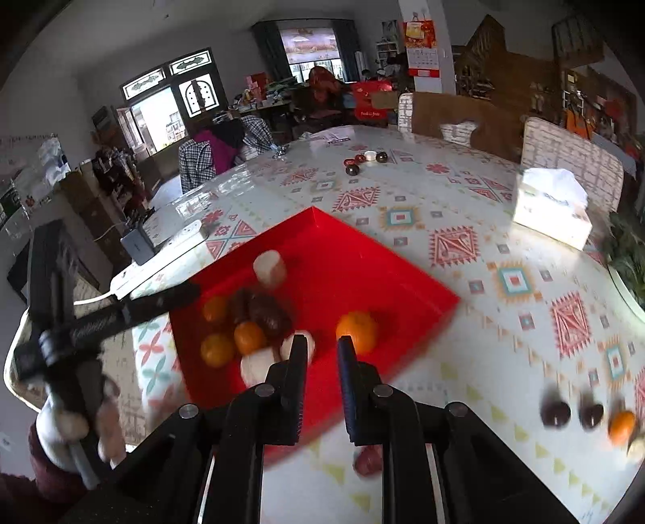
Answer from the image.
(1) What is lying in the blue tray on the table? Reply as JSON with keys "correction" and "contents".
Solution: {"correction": "the tray is red, not blue", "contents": ["small orange fruits", "dark brown items", "pale whitish pieces"]}
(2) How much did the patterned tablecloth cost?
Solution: Can't tell from the photo.
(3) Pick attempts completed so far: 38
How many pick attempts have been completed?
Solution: 38 pick attempts
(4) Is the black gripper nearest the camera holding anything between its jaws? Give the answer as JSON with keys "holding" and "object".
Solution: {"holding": false, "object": null}
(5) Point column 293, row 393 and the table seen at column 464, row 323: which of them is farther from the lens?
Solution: the table seen at column 464, row 323
